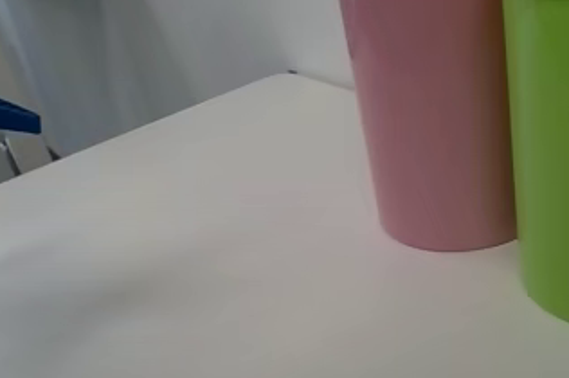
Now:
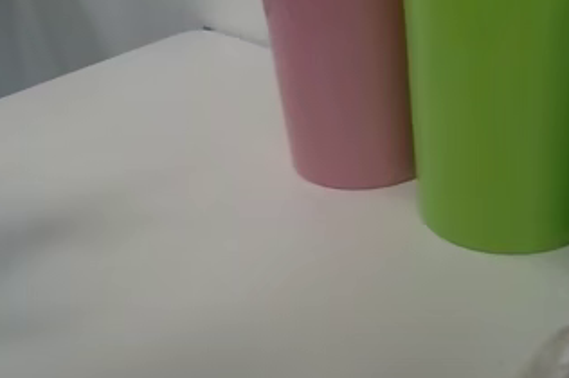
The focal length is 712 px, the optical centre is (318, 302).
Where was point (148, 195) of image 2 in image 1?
[227, 254]
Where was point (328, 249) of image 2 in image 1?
[419, 322]
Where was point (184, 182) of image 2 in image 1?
[265, 241]
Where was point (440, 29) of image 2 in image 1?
[550, 86]
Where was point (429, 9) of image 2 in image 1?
[538, 64]
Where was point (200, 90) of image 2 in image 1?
[284, 139]
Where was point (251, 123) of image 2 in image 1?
[336, 175]
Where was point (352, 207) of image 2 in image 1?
[445, 273]
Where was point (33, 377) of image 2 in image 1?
out of view
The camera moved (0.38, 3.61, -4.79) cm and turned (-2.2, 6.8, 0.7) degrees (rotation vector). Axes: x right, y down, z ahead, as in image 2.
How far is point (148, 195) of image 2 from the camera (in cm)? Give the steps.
In image 1: (227, 254)
Lens distortion: small
Corrected for the turn = (227, 254) rotated by (2.2, -6.8, -0.7) degrees = (138, 227)
Parallax in y = 227 - 195 = 32 px
Pixels from centre = 227 - 302 = -75 px
Depth = (focal length * move down - pixels from centre * move ahead) / parallax = (712 * 3.61 - (-75) * (-4.79)) / 32 = (2570.32 - 359.25) / 32 = 2211.07 / 32 = 69.1 cm
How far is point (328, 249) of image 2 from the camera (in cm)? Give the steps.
In image 1: (419, 322)
Lens distortion: small
Corrected for the turn = (419, 322) rotated by (2.2, -6.8, -0.7) degrees = (334, 294)
Parallax in y = 294 - 249 = 45 px
Pixels from centre = 294 - 302 = -8 px
Depth = (focal length * move down - pixels from centre * move ahead) / parallax = (712 * 3.61 - (-8) * (-4.79)) / 45 = (2570.32 - 38.32) / 45 = 2532 / 45 = 56.3 cm
